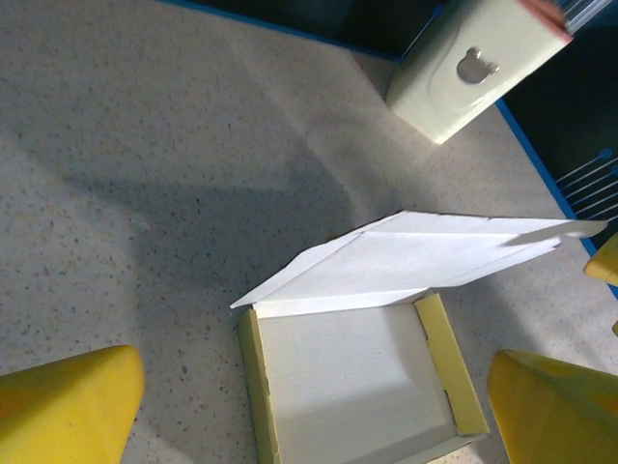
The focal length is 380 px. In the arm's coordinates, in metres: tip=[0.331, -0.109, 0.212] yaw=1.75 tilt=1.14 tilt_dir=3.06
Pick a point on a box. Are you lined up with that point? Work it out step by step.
Box: at (348, 377)
Going straight down, the gripper lands at: (163, 438)
Offset right in the picture ≈ 0.139 m
Offset up in the picture ≈ 0.054 m
Picture right, in the arm's axes = (cos(yaw), sin(yaw)) = (cos(1.75), sin(1.75)) = (-0.178, 0.984)
Picture up, in the arm's axes = (-sin(yaw), cos(yaw)) = (-0.984, -0.178)
Move = offset right × picture right + offset up × picture up = 0.139 × (-0.178, 0.984) + 0.054 × (-0.984, -0.178) = (-0.078, 0.127) m
Target = tip + move = (0.331, -0.109) + (-0.078, 0.127) = (0.253, 0.018) m
Distance to move = √((-0.078)² + 0.127²) = 0.149 m
Lined up (within 0.02 m)? 0.149 ≥ 0.02, so no
